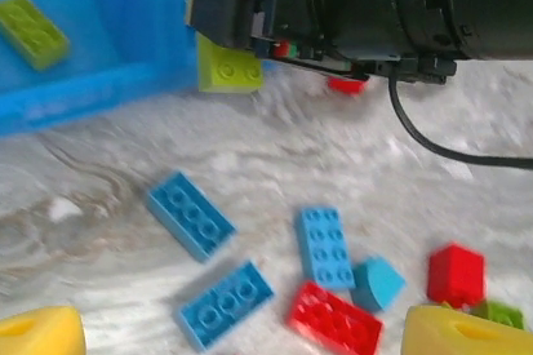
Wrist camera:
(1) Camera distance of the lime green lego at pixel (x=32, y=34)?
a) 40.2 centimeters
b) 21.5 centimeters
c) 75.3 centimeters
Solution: a) 40.2 centimeters
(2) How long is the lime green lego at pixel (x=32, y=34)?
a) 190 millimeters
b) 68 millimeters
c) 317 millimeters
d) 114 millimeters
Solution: b) 68 millimeters
